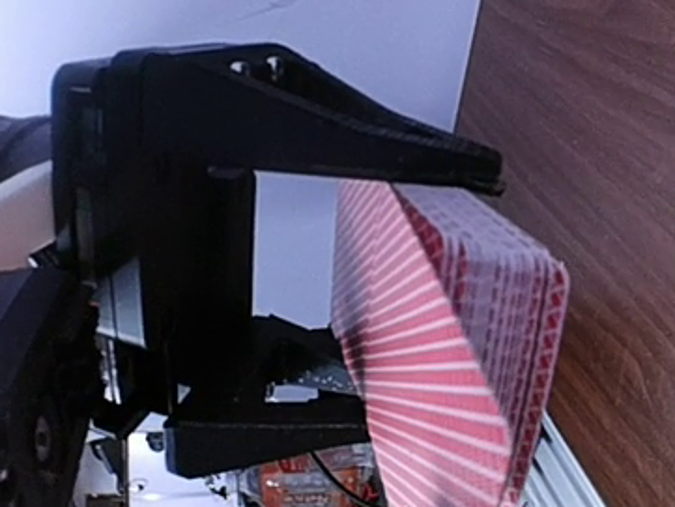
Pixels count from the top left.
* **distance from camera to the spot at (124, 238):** 14 centimetres
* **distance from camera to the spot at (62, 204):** 14 centimetres
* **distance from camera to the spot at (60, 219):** 14 centimetres
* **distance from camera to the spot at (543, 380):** 10 centimetres
